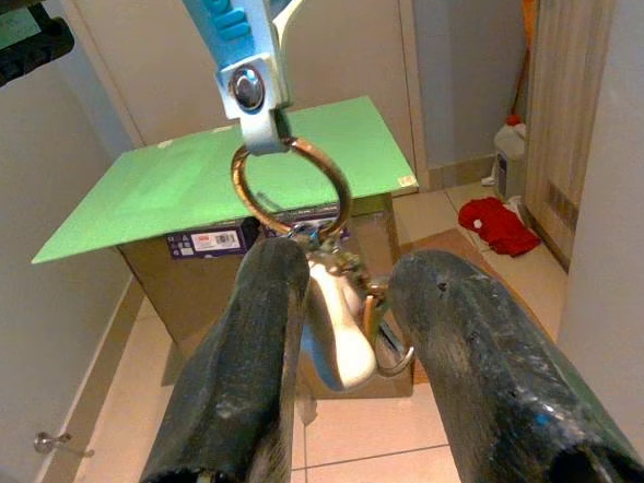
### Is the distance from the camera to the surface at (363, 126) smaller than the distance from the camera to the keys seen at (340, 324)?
No

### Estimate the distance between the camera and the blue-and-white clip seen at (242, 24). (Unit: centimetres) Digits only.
9.0

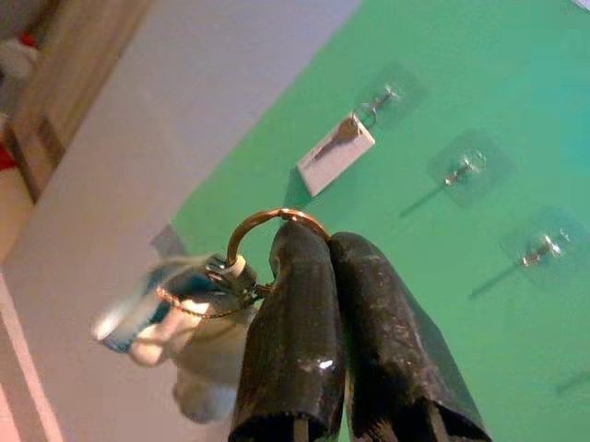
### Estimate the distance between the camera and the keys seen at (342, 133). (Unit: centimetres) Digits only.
36.5

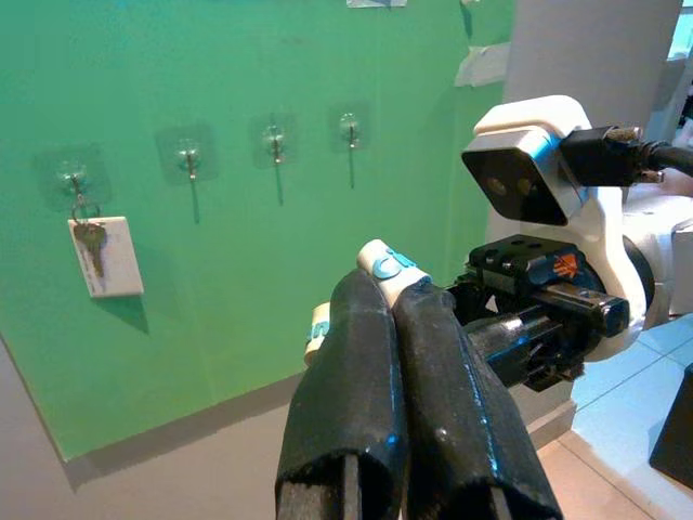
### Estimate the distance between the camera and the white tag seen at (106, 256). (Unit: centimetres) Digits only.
41.0

